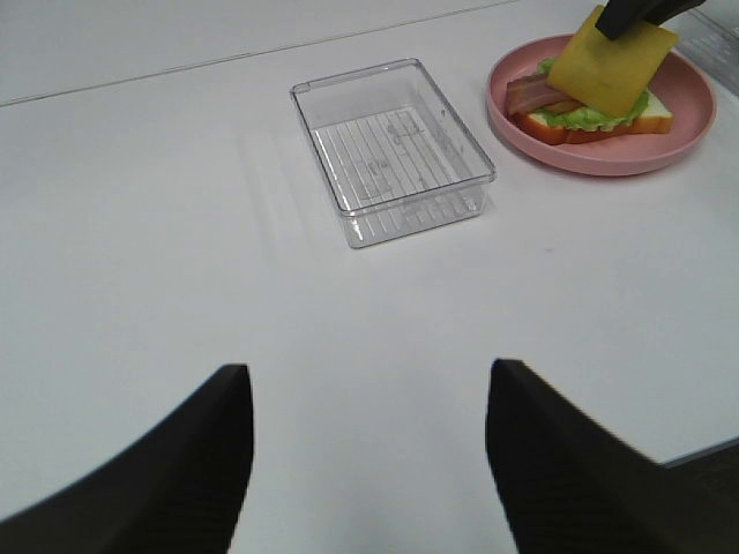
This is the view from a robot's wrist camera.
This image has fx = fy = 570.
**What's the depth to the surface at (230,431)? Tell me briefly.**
Looks like 0.102 m.

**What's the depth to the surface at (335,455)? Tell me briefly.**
Looks like 0.361 m.

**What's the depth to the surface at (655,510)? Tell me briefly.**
Looks like 0.067 m.

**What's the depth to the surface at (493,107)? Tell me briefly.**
Looks like 0.559 m.

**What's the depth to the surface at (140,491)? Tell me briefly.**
Looks like 0.073 m.

